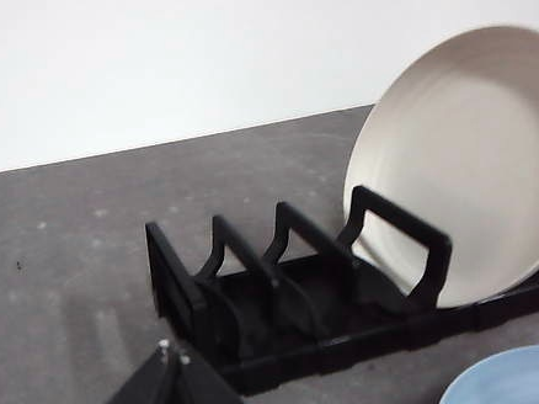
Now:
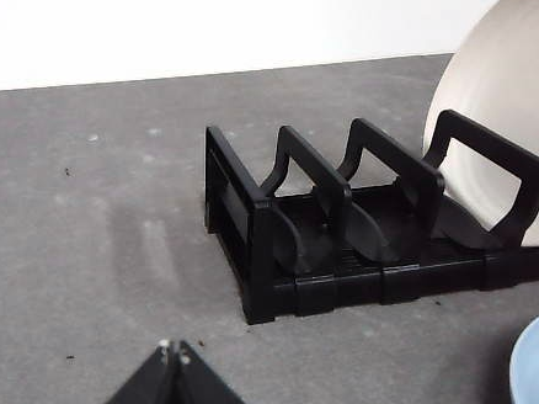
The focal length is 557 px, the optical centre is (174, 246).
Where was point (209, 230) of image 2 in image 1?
[159, 315]
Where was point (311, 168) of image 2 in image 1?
[243, 256]
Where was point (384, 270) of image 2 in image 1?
[319, 344]
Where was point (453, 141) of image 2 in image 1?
[368, 212]
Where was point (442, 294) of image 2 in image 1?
[374, 358]
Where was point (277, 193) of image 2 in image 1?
[219, 274]
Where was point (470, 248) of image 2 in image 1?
[392, 313]
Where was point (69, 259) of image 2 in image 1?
[27, 361]
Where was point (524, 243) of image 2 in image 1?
[438, 305]
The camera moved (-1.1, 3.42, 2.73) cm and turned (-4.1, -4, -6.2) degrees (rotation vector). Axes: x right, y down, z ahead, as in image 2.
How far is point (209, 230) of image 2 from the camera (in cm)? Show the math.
Same point in image 1: (159, 315)
Lens distortion: small
With the camera's turn undone = (159, 315) rotated by (4.1, 4, 6.2) degrees = (193, 275)
Shift in y = 275 - 230 = 45 px
Pixels from centre = 275 - 246 = 29 px
Depth = (focal length * move down - pixels from centre * move ahead) / shift = (557 * 3.42 - 29 * 2.73) / 45 = (1904.94 - 79.17) / 45 = 1825.77 / 45 = 40.6 cm
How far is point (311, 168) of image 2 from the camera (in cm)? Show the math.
Same point in image 1: (243, 256)
Lens distortion: small
With the camera's turn undone = (243, 256) rotated by (4.1, 4, 6.2) degrees = (284, 226)
Shift in y = 226 - 168 = 58 px
Pixels from centre = 226 - 246 = -20 px
Depth = (focal length * move down - pixels from centre * move ahead) / shift = (557 * 3.42 - (-20) * 2.73) / 58 = (1904.94 - (-54.6)) / 58 = 1959.54 / 58 = 33.8 cm
